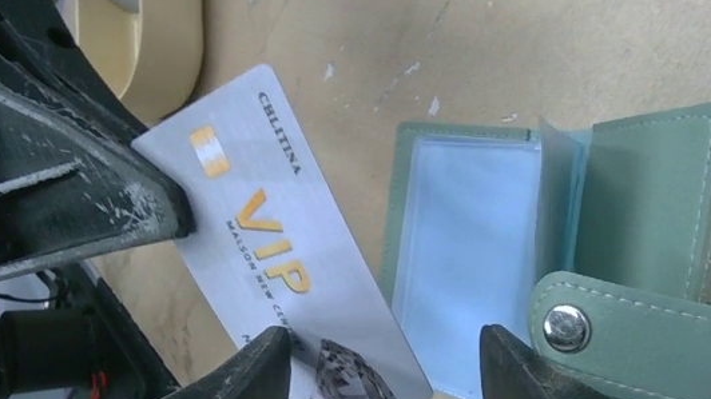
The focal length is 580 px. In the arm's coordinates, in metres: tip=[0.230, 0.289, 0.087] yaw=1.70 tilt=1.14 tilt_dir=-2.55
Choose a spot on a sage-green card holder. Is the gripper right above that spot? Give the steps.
Sage-green card holder: at (648, 200)
Spot straight below the gripper: (384, 335)
Gap right in the picture ≈ 0.059 m
Gap up in the picture ≈ 0.031 m
Picture right, in the arm's axes = (cos(yaw), sin(yaw)) = (cos(1.70), sin(1.70)) = (-0.129, 0.992)
Picture up, in the arm's axes = (-sin(yaw), cos(yaw)) = (-0.992, -0.129)
Move = gap right * picture right + gap up * picture up = 0.059 * (-0.129, 0.992) + 0.031 * (-0.992, -0.129) = (-0.038, 0.055) m
Goal = tip + move = (0.230, 0.289) + (-0.038, 0.055) = (0.192, 0.344) m
Distance to move = sqrt((-0.038)^2 + 0.055^2) = 0.067 m
Lined up (within 0.02 m)? 0.067 >= 0.02, so no
